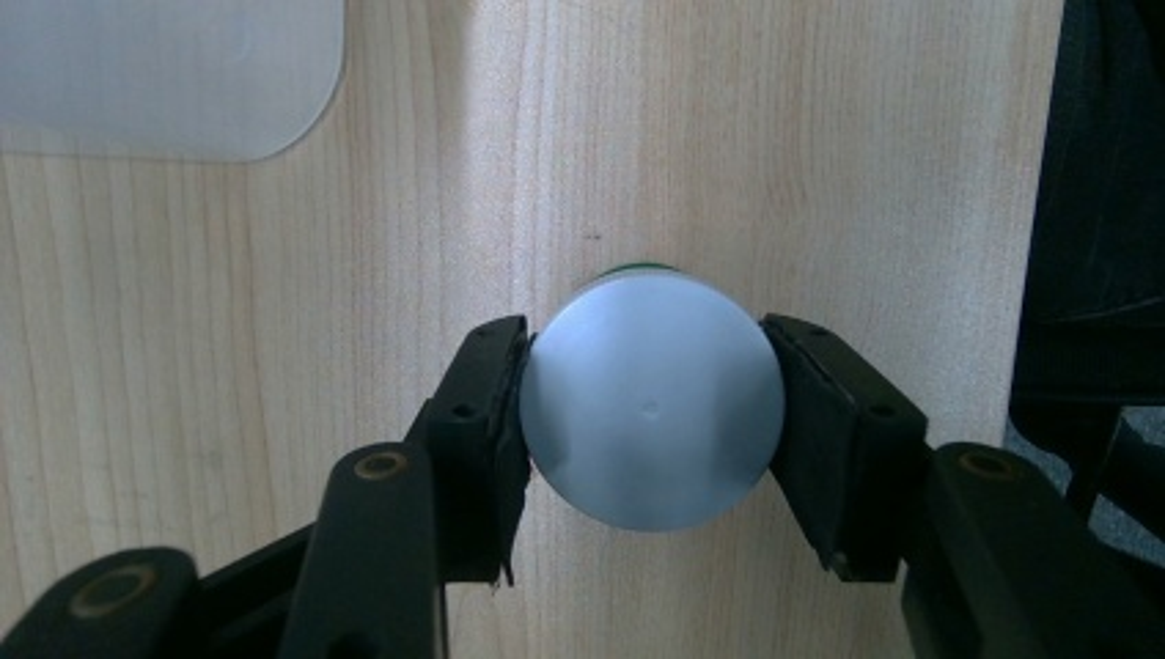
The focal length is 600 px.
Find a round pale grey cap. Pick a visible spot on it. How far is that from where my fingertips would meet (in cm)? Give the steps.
Where the fingertips would meet: at (633, 369), depth ~ 11.4 cm
Round pale grey cap: at (649, 454), depth ~ 8.6 cm
Ahead = object depth - fingertip depth = 8.6 - 11.4 = -2.8 cm
Right of the fingertips ~ 0.0 cm
Down from the fingertips ~ 1.0 cm
Distance = sqrt(ahead**2 + right**2 + down**2) = sqrt((-2.8)**2 + 0.0**2 + 1.0**2) = 3.0 cm
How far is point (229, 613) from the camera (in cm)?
6.2
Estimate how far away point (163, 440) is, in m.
0.16
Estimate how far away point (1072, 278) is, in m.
0.26
